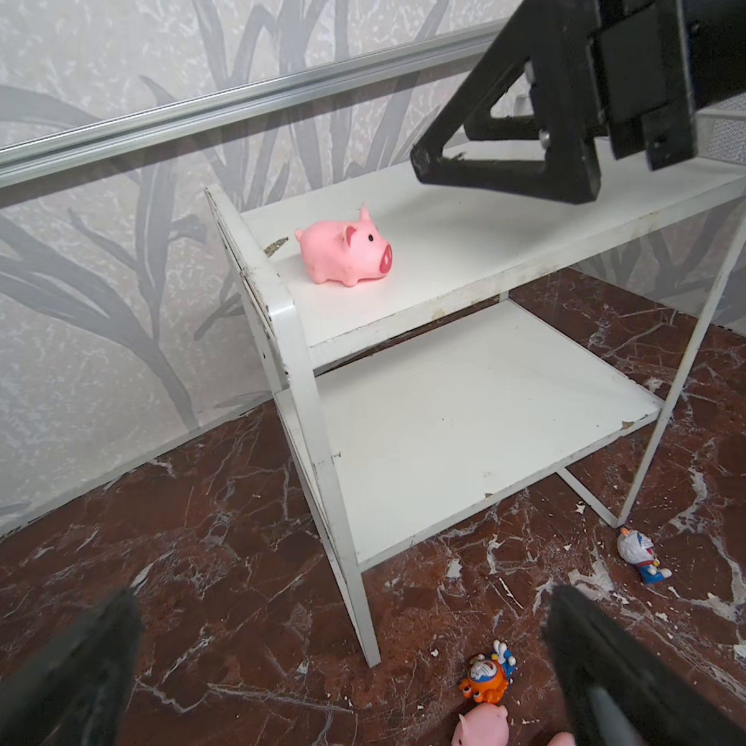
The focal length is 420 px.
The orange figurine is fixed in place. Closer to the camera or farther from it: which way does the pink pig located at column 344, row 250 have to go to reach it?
farther
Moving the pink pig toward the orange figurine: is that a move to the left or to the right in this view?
right
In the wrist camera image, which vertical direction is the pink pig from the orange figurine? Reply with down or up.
up
